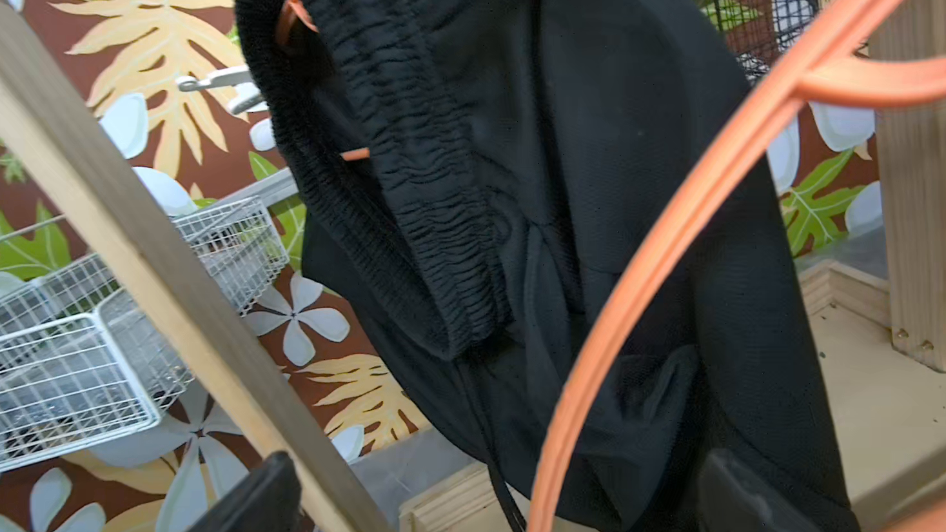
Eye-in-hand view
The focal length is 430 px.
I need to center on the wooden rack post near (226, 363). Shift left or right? Left.
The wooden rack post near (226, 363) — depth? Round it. 25 centimeters.
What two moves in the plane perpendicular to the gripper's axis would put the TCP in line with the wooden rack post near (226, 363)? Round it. Left by 16 centimeters / down by 9 centimeters.
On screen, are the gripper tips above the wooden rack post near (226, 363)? No.
